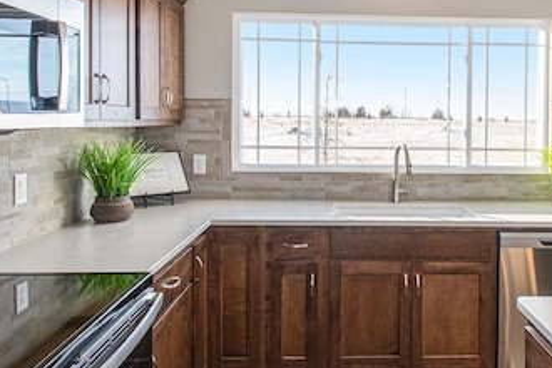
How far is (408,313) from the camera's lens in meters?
2.55

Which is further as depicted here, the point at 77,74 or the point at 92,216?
the point at 92,216

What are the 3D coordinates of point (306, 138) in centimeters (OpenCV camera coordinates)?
(22, -32, 325)

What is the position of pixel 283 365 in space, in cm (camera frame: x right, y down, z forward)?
(6, 93, 266)

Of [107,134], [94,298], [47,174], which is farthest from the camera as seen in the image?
[107,134]

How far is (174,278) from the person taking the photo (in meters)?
2.09

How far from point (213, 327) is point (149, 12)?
1688mm

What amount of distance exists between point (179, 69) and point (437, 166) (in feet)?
5.91

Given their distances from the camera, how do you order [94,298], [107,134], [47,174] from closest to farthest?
1. [94,298]
2. [47,174]
3. [107,134]

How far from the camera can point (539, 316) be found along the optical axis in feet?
3.97

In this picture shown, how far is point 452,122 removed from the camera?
3122mm

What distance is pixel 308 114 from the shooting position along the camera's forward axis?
10.6 feet

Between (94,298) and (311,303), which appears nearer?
(94,298)

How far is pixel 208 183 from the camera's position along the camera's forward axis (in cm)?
328

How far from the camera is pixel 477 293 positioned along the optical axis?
249 cm

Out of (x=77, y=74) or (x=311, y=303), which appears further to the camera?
(x=311, y=303)

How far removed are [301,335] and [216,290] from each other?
0.50 meters

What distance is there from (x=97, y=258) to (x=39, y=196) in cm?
61

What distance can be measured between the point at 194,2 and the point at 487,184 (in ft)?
7.45

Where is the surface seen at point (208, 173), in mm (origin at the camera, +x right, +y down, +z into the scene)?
(-414, -85, 3273)

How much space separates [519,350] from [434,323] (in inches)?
18.9

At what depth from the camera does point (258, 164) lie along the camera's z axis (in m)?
3.30

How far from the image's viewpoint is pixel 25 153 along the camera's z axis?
2257mm
